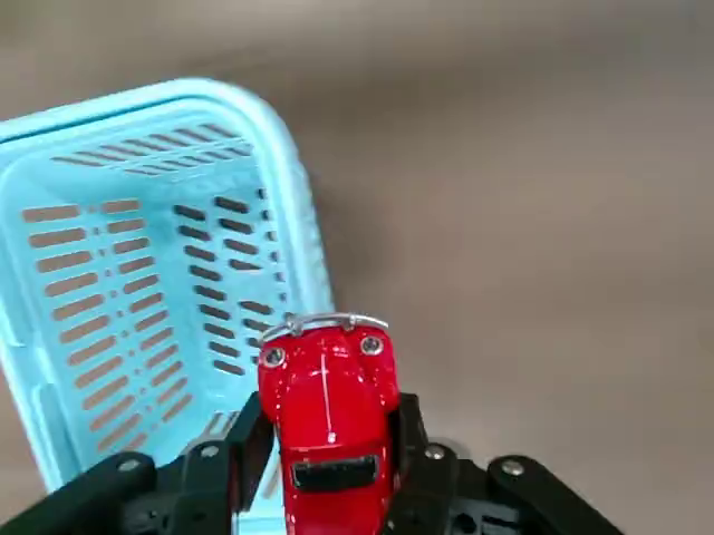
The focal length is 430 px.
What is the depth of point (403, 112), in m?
0.40
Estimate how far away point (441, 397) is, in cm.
45.5
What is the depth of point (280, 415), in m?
0.13
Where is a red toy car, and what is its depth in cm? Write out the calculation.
Position in the image: (328, 390)
Opposite edges: (275, 424), (387, 424)
Size in pixels = 387 - 275 = 112 px
Real size ≈ 3.3 cm
Depth = focal length * real size / size in pixels = 430 * 3.3 / 112 = 12.7 cm
